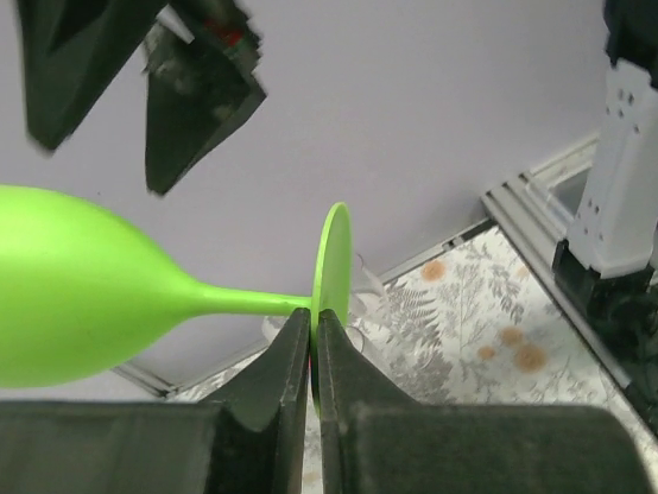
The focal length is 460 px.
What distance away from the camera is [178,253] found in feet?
2.469

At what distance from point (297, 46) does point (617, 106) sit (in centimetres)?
37.1

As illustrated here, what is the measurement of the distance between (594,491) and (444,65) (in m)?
0.671

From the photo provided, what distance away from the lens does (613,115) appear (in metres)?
0.367

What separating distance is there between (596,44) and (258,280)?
0.630 m

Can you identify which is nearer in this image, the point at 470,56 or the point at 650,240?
the point at 650,240

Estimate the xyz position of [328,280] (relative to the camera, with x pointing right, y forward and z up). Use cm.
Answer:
(0.0, 15.6, -1.1)

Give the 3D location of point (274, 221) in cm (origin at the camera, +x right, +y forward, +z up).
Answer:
(-8.7, 74.8, 4.1)

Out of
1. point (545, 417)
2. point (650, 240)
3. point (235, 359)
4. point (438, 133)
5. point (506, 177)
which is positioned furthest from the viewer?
point (235, 359)

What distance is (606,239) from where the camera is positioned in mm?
415

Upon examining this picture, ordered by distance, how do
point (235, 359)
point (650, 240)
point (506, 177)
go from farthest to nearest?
1. point (235, 359)
2. point (506, 177)
3. point (650, 240)

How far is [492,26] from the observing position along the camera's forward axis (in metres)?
0.610

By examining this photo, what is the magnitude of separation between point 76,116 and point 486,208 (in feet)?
2.339

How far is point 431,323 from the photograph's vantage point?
2.267ft

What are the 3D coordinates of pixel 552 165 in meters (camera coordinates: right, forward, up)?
(0.367, 0.761, 0.133)

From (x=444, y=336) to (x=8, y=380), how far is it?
0.587 metres

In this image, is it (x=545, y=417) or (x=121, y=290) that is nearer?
(x=545, y=417)

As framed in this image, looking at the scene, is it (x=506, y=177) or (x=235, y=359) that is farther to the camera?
(x=235, y=359)

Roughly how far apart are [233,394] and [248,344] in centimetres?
83.5

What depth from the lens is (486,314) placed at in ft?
2.146

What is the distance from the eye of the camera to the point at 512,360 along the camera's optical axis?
1.943 ft

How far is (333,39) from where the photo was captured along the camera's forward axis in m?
0.583

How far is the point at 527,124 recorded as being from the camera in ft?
2.358
